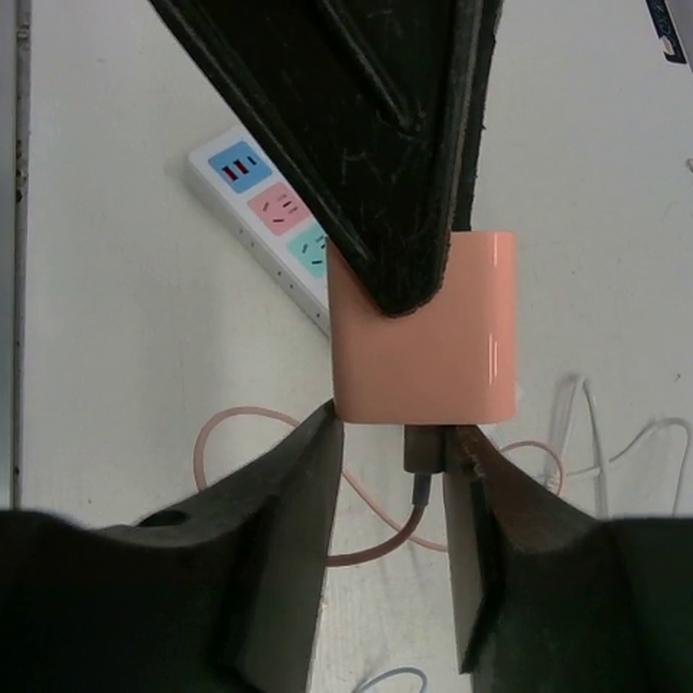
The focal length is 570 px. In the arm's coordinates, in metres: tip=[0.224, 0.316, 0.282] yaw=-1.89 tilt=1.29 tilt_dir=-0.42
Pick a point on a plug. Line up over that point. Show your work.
Plug: at (423, 325)
Going straight down, the gripper lands at: (392, 417)
Gap right in the image ≈ -0.006 m, ignoring height (the point only appears right of the landing spot because of the viewpoint)
Gap up in the image ≈ 0.011 m
Image right, in the arm's axes = (cos(yaw), sin(yaw)) = (cos(-1.89), sin(-1.89)) = (-0.314, -0.949)
Image up, in the arm's axes = (-sin(yaw), cos(yaw)) = (0.949, -0.314)
Move = gap right × image right + gap up × image up = -0.006 × (-0.314, -0.949) + 0.011 × (0.949, -0.314) = (0.012, 0.002) m
Goal = tip + move = (0.224, 0.316) + (0.012, 0.002) = (0.236, 0.318) m
Distance to move = √(0.012² + 0.002²) = 0.012 m
Lined up already (within 0.02 m)? 0.012 < 0.02, so yes
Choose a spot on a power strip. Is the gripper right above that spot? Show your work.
Power strip: at (264, 202)
Going straight down, the gripper lands at: (392, 417)
Gap right in the image ≈ -0.030 m
Gap up in the image ≈ 0.215 m
Image right, in the arm's axes = (cos(yaw), sin(yaw)) = (cos(-1.89), sin(-1.89)) = (-0.314, -0.949)
Image up, in the arm's axes = (-sin(yaw), cos(yaw)) = (0.949, -0.314)
Move = gap right × image right + gap up × image up = -0.030 × (-0.314, -0.949) + 0.215 × (0.949, -0.314) = (0.213, -0.039) m
Goal = tip + move = (0.224, 0.316) + (0.213, -0.039) = (0.437, 0.277) m
Distance to move = √(0.213² + (-0.039)²) = 0.217 m
Lined up (within 0.02 m)? 0.217 ≥ 0.02, so no
